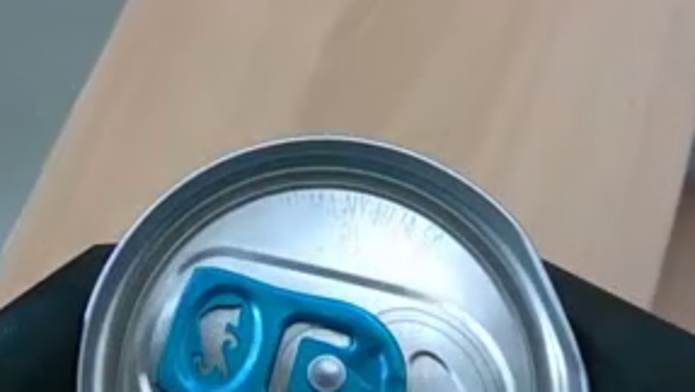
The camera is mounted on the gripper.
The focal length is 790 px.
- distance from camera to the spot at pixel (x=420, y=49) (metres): 0.271
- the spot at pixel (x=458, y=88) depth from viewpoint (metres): 0.266
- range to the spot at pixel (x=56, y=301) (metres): 0.083
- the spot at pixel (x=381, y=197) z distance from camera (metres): 0.091
